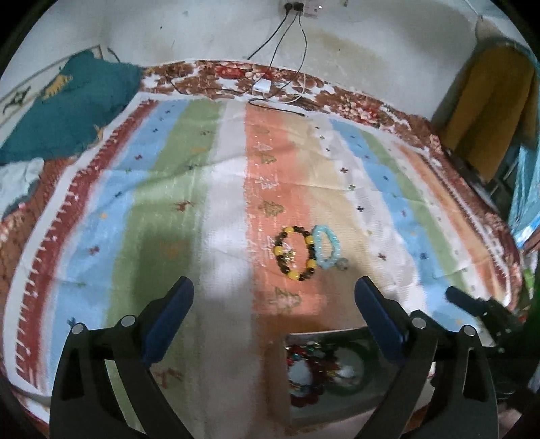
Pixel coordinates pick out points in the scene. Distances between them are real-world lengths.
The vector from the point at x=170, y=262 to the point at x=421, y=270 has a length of forty-three centimetres.
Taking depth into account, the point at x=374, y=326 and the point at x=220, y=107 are sixty-five centimetres apart.
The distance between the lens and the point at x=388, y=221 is thirty-nine centimetres.
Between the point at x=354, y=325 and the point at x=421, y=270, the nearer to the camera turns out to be the point at x=354, y=325.
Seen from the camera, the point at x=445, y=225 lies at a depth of forty-seven centimetres.
